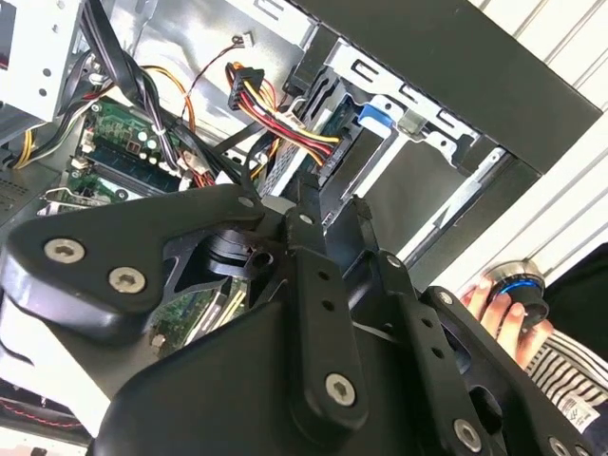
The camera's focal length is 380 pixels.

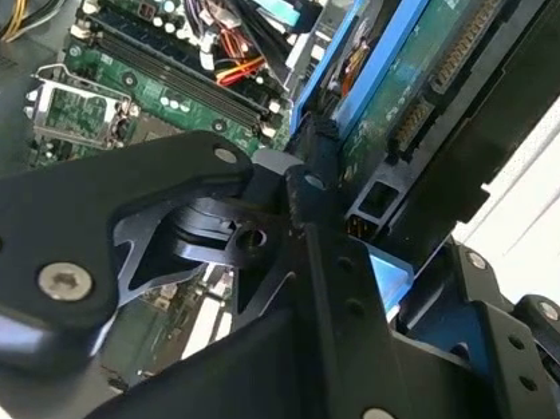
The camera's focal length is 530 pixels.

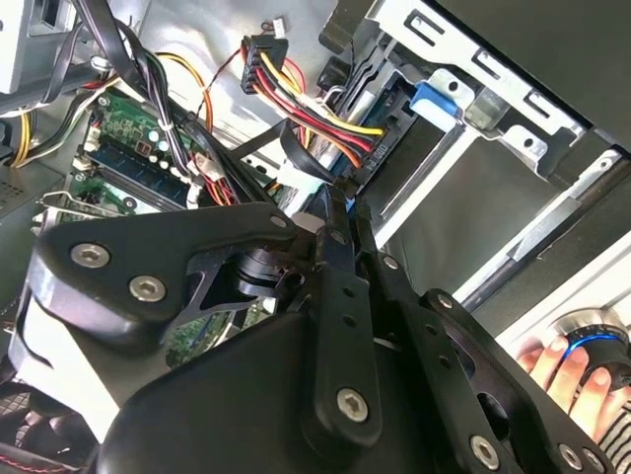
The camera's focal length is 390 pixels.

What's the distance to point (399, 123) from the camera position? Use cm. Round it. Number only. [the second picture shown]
11
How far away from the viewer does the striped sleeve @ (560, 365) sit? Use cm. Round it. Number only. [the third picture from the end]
65
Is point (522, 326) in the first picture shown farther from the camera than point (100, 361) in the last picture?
Yes
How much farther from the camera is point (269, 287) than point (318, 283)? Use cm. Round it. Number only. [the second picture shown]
2
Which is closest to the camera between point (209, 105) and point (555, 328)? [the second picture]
point (555, 328)
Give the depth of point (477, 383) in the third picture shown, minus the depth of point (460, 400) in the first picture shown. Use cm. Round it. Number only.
3
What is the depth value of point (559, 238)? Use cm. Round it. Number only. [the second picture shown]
45
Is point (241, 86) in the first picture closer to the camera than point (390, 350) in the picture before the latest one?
No
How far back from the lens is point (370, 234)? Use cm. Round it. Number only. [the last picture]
14
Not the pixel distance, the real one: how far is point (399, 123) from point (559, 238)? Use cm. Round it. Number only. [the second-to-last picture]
41
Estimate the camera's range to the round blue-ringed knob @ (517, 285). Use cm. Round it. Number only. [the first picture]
43
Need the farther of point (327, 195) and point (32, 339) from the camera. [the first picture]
point (327, 195)
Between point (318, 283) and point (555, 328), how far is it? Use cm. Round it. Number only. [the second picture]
6
